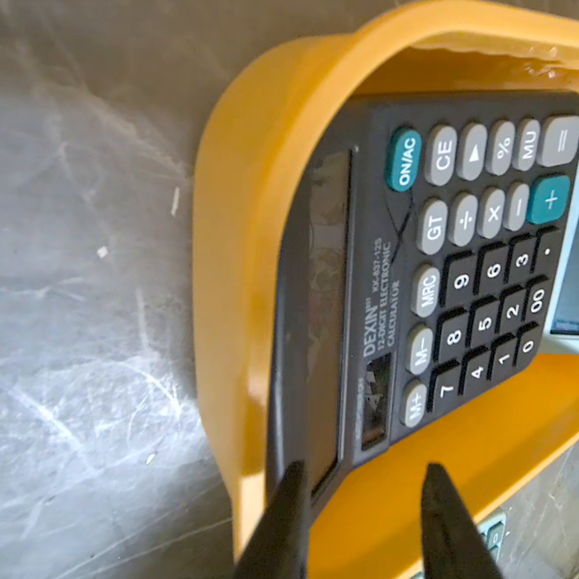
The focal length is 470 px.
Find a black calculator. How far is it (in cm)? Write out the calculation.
Position in the image: (423, 237)
Endpoints: (384, 451), (450, 93)
Size in the image = sqrt((450 - 384)^2 + (451 - 93)^2) = 364 px
Real size ≈ 11.6 cm
Depth = focal length * real size / size in the image = 470 * 11.6 / 364 = 15.0 cm
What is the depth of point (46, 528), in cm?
14.3
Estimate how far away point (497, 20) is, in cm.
9.8
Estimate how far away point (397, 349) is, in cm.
15.5
